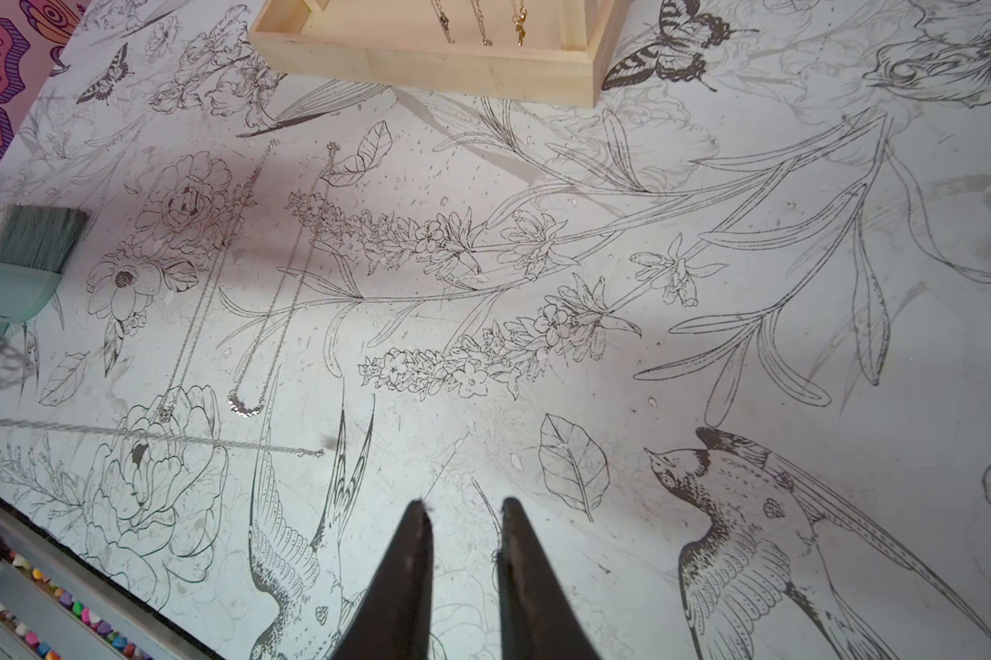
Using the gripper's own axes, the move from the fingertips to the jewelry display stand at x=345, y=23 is 10.9 centimeters to the left, 13.0 centimeters up and 37.5 centimeters forward.
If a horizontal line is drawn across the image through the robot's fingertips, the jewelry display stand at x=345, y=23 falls above it.
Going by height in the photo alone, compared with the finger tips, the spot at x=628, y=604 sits lower.
